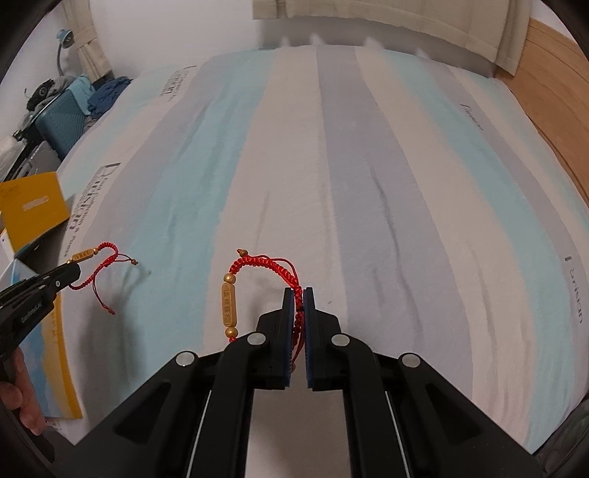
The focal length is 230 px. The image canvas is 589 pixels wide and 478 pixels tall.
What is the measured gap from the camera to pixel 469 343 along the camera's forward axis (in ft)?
0.606

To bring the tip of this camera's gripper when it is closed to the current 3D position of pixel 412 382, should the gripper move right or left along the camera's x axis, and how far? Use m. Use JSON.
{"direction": "right", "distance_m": 0.034}

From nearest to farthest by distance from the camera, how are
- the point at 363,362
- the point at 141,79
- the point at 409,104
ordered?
the point at 363,362
the point at 409,104
the point at 141,79

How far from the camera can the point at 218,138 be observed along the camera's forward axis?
0.392 m

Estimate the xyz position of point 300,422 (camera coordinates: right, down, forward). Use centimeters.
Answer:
(0.0, 17.0, 16.1)

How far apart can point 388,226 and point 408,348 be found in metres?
0.148

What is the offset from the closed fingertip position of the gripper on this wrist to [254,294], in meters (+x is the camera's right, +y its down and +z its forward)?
(-0.048, 0.020, 0.098)

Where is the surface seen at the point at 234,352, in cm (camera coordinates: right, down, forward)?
(-2.3, 4.0, 7.1)

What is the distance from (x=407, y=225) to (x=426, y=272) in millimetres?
67

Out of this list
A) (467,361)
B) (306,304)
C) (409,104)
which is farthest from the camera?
(409,104)

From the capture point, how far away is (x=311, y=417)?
6.43 inches

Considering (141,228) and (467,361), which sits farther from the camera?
(141,228)

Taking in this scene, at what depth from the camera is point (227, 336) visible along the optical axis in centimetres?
12.8

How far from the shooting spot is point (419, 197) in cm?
29.4

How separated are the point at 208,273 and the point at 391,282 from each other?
0.666 ft

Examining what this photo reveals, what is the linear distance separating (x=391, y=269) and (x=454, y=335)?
0.360 ft

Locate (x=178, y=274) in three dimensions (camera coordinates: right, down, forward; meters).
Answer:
(-0.144, 0.042, 0.240)

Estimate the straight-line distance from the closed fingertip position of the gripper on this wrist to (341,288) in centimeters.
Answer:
10.8

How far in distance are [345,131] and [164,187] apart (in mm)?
339

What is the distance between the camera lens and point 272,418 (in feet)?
0.534

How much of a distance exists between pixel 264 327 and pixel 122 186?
440 millimetres

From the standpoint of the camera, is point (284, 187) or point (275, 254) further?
point (284, 187)

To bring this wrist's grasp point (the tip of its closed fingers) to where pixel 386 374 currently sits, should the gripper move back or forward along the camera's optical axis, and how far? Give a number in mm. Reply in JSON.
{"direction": "back", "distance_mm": 63}

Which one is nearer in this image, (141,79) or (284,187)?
(284,187)

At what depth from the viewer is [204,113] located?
0.459m

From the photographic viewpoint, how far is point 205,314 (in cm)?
21.4

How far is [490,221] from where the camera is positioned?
26.9cm
